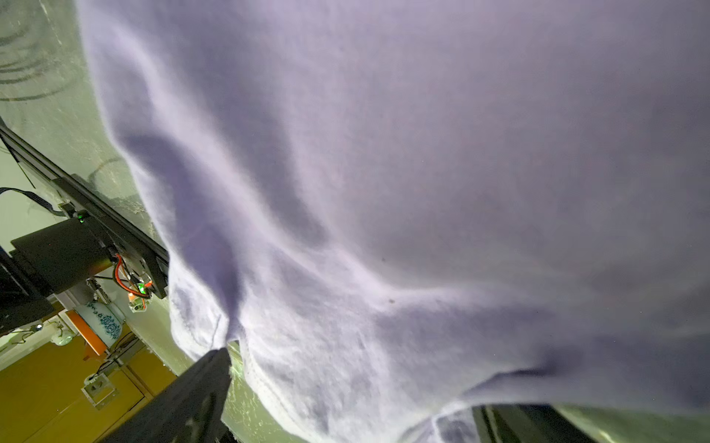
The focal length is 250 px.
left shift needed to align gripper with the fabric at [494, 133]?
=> Nope
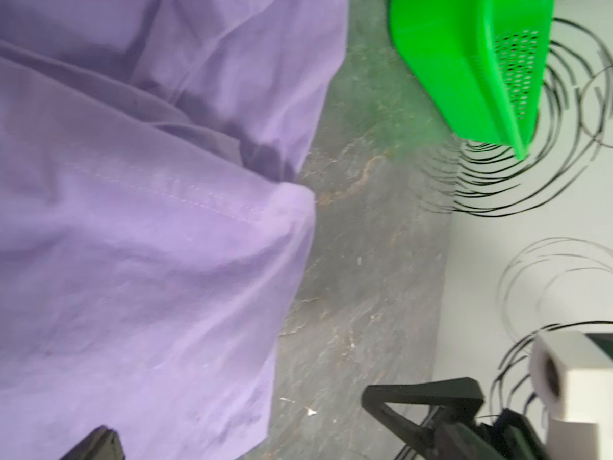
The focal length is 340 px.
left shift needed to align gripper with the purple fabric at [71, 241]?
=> Yep
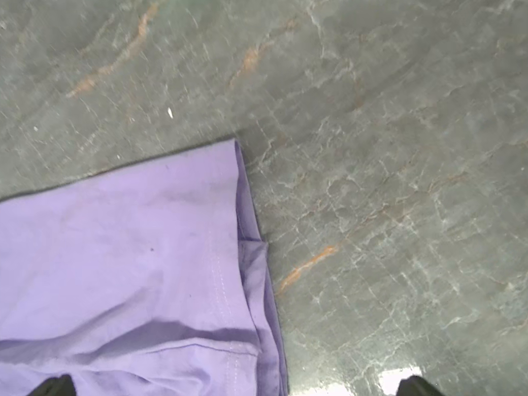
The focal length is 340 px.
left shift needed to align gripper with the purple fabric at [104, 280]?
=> Yep
